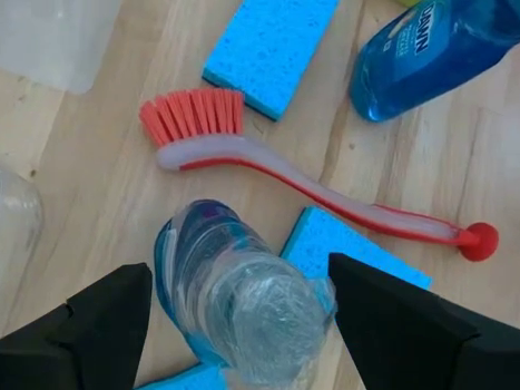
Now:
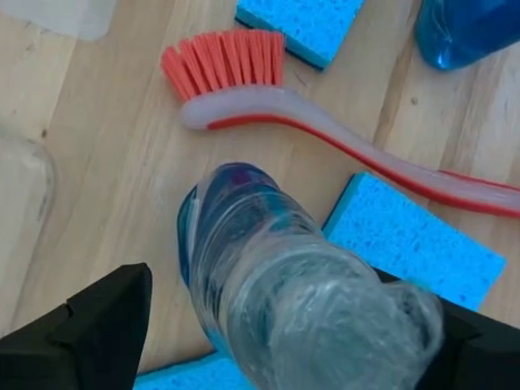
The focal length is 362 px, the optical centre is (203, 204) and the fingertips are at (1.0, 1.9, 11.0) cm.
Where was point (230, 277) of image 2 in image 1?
[205, 282]
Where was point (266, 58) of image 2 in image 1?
[228, 112]
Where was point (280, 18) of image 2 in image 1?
[239, 79]
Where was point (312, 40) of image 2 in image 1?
[266, 97]
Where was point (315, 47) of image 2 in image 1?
[269, 103]
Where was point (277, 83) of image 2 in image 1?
[238, 132]
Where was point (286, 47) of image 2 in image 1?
[245, 102]
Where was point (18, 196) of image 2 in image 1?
[9, 229]
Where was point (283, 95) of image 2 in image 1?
[243, 142]
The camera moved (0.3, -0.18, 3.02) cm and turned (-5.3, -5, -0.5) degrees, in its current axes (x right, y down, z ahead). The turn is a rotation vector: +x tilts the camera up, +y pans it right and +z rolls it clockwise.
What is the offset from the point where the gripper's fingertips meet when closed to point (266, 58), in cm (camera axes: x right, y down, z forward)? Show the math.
Same point in image 1: (228, 112)
Lens distortion: small
Corrected for the turn = (228, 112) rotated by (5.3, 5, 0.5) degrees = (262, 75)
Shift in y = 75 - 58 = 17 px
Pixels from centre = 75 - 204 = -129 px
Depth = (focal length · move down - pixels from centre · move ahead) / shift = (362 · (-0.18) - (-129) · 3.02) / 17 = (-65.16 - (-389.58)) / 17 = 324.42 / 17 = 19.1 cm
Right of the camera = (x - centre x) · depth / focal length = (266 - 203) · 19.1 / 362 = 3.3 cm
Down from the camera = (y - centre y) · depth / focal length = (58 - 204) · 19.1 / 362 = -7.7 cm
Offset = (right, down, depth) - fingertips = (3.3, -7.7, 19.1) - (1.0, 1.9, 11.0) = (2.3, -9.6, 8.1) cm
Between the fingers? no
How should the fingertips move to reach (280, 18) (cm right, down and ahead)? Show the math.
Same point in image 1: (239, 79)
Lens distortion: small
Corrected for the turn = (239, 79) rotated by (5.3, 5, 0.5) degrees = (275, 39)
Shift in y = 39 - 18 = 21 px
Pixels from centre = 39 - 204 = -165 px
Depth = (focal length · move down - pixels from centre · move ahead) / shift = (362 · (-0.18) - (-165) · 3.02) / 21 = (-65.16 - (-498.3)) / 21 = 433.14 / 21 = 20.6 cm
Right of the camera = (x - centre x) · depth / focal length = (280 - 203) · 20.6 / 362 = 4.4 cm
Down from the camera = (y - centre y) · depth / focal length = (18 - 204) · 20.6 / 362 = -10.6 cm
Offset = (right, down, depth) - fingertips = (4.4, -10.6, 20.6) - (1.0, 1.9, 11.0) = (3.4, -12.5, 9.6) cm
Between the fingers? no
